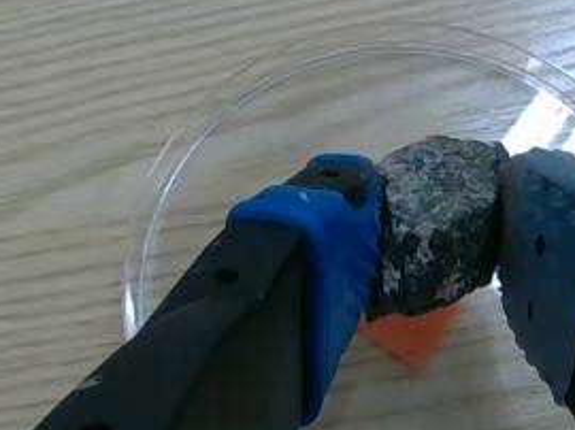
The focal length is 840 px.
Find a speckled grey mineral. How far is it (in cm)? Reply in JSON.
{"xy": [439, 182], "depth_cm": 13.3}
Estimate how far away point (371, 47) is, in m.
0.158
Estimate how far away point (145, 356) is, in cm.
8.5
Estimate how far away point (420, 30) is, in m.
0.159
